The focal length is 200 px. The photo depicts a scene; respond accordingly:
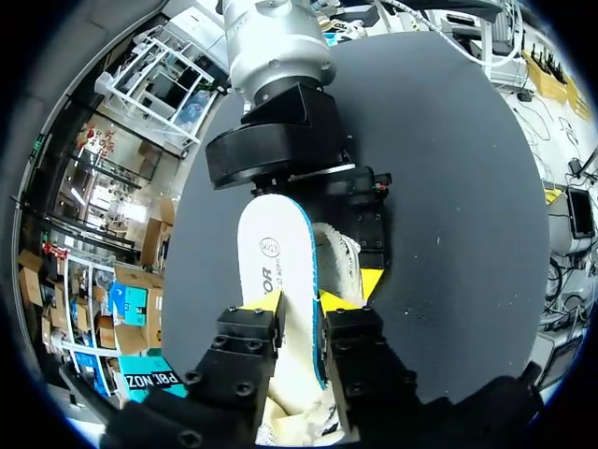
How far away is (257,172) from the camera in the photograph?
3.90 inches

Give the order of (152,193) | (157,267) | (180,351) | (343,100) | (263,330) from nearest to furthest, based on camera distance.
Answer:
(263,330), (343,100), (180,351), (157,267), (152,193)

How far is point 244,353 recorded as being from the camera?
63 millimetres

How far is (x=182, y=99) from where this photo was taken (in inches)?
84.08

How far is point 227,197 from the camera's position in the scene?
0.325 meters

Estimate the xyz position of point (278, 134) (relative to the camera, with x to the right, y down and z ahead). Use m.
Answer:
(-0.011, -0.045, 0.096)

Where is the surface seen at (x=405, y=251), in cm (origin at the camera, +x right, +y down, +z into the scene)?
(9.5, 2.9, 16.0)

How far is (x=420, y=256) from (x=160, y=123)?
10.941 feet

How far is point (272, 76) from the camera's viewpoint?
121 mm

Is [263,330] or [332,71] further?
[332,71]

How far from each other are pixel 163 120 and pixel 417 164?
9.755 feet

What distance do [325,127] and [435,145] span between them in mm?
134

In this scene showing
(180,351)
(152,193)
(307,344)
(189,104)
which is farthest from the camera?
(152,193)

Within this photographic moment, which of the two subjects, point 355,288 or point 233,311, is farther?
point 355,288

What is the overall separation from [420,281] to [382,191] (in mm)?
91

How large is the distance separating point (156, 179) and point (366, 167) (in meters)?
3.736

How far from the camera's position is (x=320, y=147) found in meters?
0.121

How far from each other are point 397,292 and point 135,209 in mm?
3827

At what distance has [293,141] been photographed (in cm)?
10.2

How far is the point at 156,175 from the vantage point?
9.107 ft

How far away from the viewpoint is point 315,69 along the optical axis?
0.124 metres

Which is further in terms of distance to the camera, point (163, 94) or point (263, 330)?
point (163, 94)

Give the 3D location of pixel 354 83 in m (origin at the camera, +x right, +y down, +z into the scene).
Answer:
(0.086, -0.217, 0.253)
